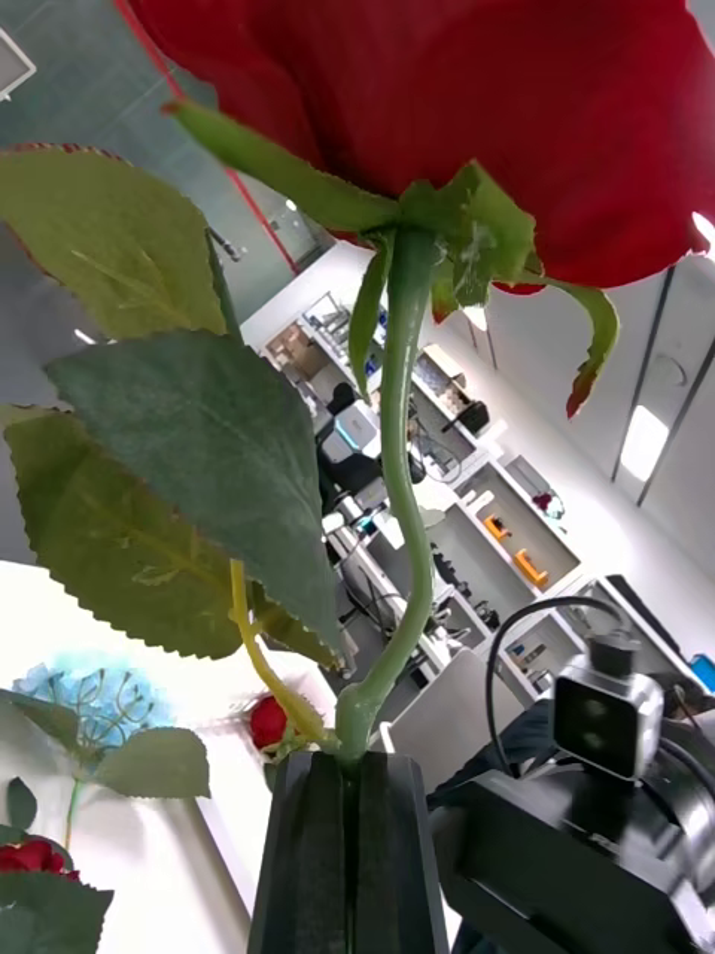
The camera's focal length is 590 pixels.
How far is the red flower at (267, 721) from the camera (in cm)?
77.8
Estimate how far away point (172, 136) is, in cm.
611.4
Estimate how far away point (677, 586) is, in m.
5.314
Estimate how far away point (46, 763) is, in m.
0.491
